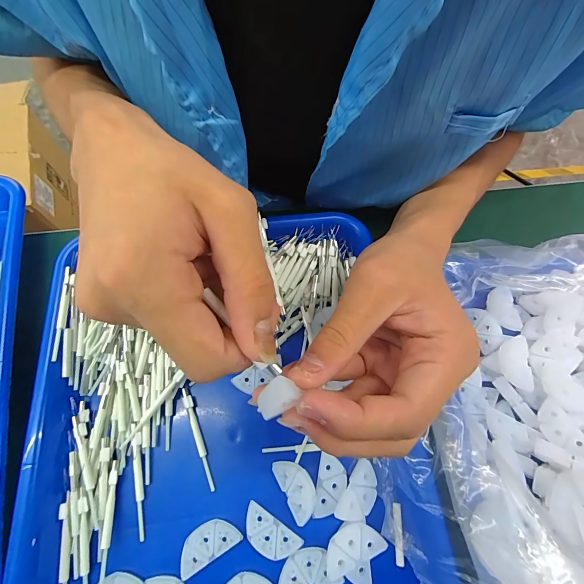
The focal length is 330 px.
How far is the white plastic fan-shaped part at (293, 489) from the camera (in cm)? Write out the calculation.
Opposite edges: (275, 461), (304, 525)
Actual span: about 4.6 cm
Span in the image = sqrt((304 - 275)^2 + (525 - 461)^2) = 70 px
Depth = focal length * actual span / span in the image = 330 * 4.6 / 70 = 21.7 cm
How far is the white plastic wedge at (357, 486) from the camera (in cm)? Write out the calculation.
Opposite edges: (369, 461), (341, 520)
Actual span: about 4.2 cm
Span in the image = sqrt((369 - 341)^2 + (520 - 461)^2) = 65 px
Depth = focal length * actual span / span in the image = 330 * 4.2 / 65 = 21.3 cm
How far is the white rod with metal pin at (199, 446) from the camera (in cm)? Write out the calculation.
Opposite edges: (183, 387), (214, 490)
Actual span: about 7.4 cm
Span in the image = sqrt((214 - 183)^2 + (490 - 387)^2) = 108 px
Depth = focal length * actual span / span in the image = 330 * 7.4 / 108 = 22.6 cm
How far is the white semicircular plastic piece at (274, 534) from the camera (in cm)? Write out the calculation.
Opposite edges: (248, 505), (301, 547)
Actual span: about 4.2 cm
Span in the image = sqrt((301 - 248)^2 + (547 - 505)^2) = 68 px
Depth = focal length * actual span / span in the image = 330 * 4.2 / 68 = 20.4 cm
